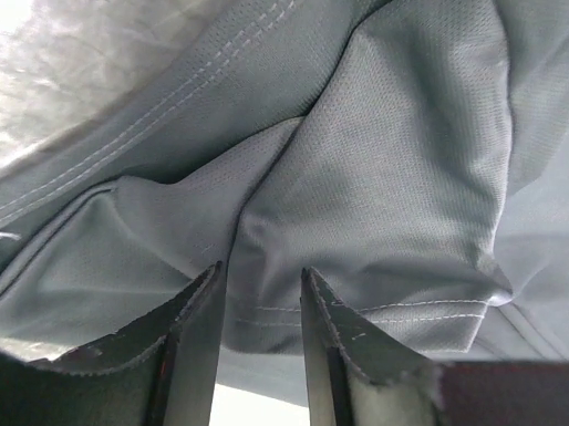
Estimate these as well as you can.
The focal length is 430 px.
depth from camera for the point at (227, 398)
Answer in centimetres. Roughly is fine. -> 25 cm
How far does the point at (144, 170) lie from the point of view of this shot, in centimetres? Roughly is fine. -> 14 cm
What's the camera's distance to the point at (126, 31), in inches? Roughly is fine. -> 5 in
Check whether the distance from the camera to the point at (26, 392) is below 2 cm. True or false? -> False
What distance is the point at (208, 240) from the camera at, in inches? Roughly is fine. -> 6 in
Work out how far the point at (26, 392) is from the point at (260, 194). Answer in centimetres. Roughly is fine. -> 12 cm
